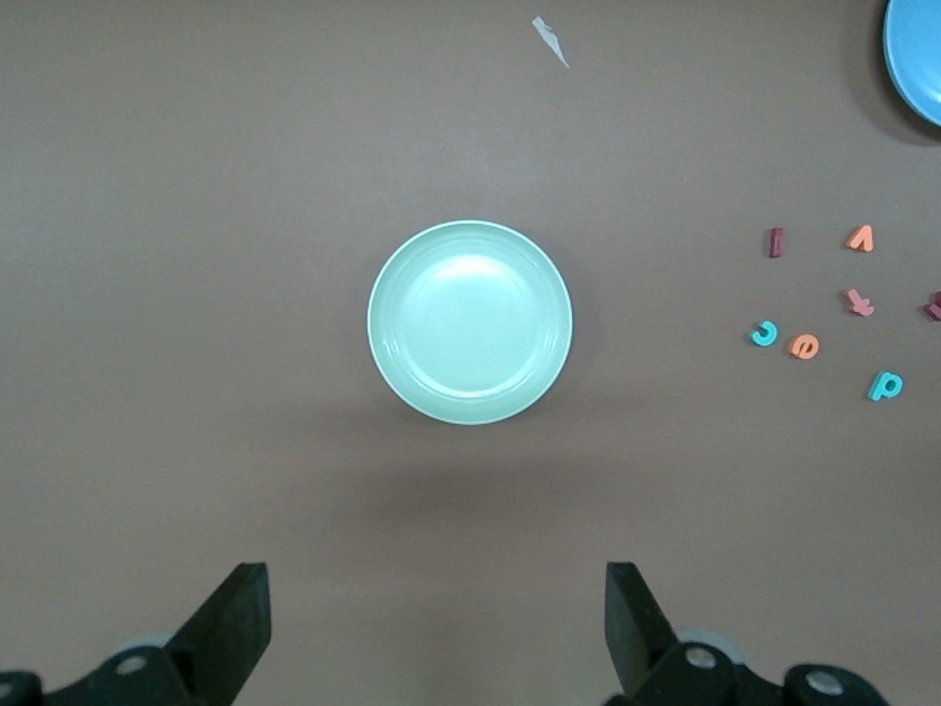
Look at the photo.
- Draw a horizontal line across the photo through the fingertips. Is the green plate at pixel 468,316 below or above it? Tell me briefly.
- The green plate at pixel 468,316 appears above the fingertips in the photo.
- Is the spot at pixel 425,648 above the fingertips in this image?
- No.
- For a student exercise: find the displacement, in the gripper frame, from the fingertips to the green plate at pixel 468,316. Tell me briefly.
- Approximately 0.1 inches to the right, 2.7 inches up and 16.2 inches forward.
